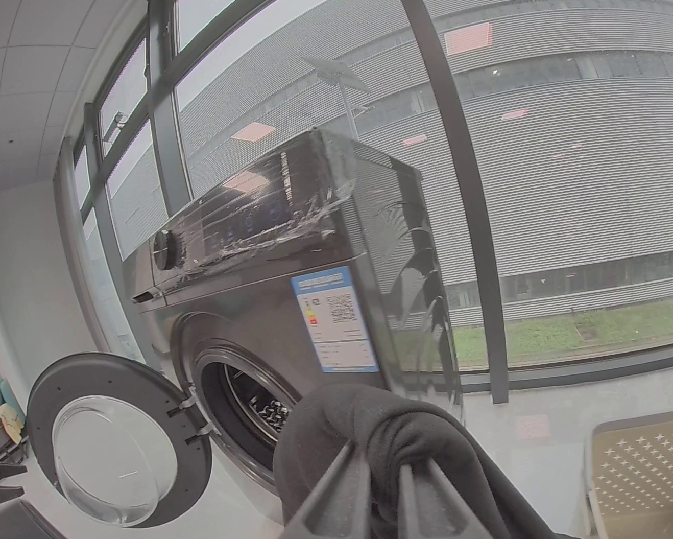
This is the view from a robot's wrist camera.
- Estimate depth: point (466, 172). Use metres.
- About 0.706 metres
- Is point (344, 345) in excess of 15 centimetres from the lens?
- Yes
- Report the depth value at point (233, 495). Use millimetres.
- About 739 millimetres
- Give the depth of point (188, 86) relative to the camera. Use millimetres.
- About 1403 millimetres
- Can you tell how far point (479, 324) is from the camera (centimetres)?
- About 86.7 centimetres
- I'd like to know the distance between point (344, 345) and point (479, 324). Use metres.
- About 0.808 metres
